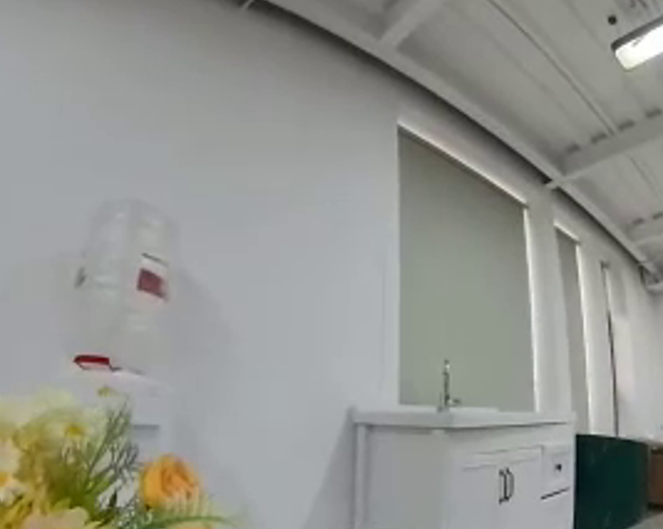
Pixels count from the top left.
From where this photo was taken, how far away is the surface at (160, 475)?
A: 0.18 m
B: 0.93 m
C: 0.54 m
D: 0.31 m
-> A
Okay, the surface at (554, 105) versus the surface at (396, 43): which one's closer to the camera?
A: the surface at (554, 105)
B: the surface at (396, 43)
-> B
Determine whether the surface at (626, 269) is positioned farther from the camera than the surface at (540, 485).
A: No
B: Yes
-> B
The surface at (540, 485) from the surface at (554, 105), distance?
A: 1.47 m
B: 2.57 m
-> B
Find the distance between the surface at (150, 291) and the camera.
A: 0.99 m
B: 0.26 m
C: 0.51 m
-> A
